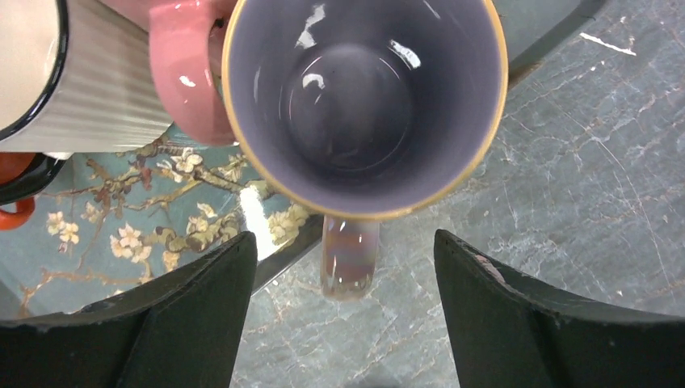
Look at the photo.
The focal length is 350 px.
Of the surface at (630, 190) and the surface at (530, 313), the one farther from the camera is the surface at (630, 190).
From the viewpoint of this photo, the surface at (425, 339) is 0.238 m away.
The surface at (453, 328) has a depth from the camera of 0.121 m.
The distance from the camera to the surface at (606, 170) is 0.228 m.
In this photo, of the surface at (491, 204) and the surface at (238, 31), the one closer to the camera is the surface at (238, 31).
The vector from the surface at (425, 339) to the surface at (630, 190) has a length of 0.169 m.
